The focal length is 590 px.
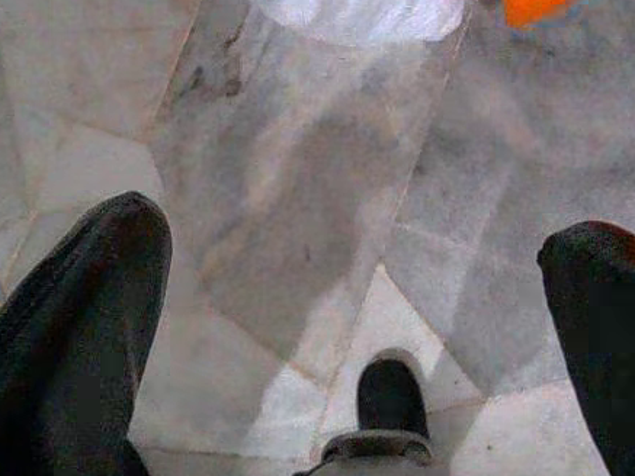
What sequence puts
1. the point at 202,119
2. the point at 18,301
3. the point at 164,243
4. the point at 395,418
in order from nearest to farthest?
the point at 18,301 → the point at 164,243 → the point at 395,418 → the point at 202,119

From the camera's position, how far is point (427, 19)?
513 millimetres

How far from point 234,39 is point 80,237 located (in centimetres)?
65.8

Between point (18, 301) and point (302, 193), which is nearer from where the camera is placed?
point (18, 301)

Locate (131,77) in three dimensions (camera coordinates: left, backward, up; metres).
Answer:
(0.227, -0.711, 0.196)

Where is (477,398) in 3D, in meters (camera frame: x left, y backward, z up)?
(-0.167, -0.618, -0.168)

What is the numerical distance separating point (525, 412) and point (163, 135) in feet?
1.66

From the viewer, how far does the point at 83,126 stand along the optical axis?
28.11 inches

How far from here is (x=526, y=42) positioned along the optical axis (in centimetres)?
63.6

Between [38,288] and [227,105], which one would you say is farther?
[227,105]

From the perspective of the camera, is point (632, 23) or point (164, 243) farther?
point (632, 23)

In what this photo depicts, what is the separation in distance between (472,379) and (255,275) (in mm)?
260

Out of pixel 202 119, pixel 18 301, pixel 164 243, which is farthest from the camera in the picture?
pixel 202 119

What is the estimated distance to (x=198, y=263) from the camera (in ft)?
2.21

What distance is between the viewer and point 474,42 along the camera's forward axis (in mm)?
645

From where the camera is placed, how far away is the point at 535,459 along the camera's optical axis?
23.84 inches

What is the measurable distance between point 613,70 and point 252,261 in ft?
1.45

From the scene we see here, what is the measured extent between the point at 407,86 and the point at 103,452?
2.043ft

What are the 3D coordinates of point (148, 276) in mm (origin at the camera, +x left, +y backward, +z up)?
(26, -92, -6)

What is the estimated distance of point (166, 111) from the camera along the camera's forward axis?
0.70 metres

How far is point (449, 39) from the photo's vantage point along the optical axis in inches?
25.48

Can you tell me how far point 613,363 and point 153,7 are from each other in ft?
2.44

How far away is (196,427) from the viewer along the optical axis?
654mm
